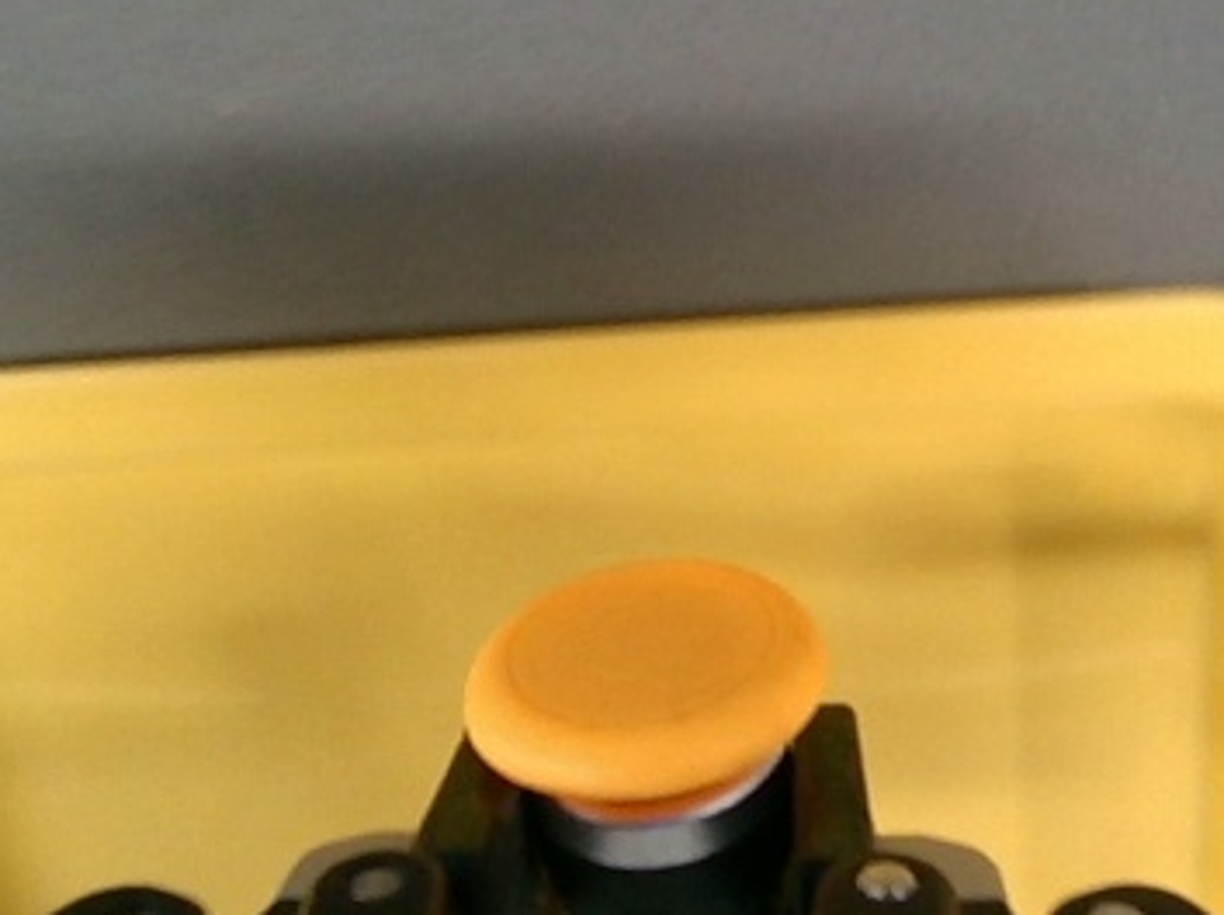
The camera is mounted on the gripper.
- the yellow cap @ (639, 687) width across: 0.037 m
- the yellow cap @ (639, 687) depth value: 0.136 m
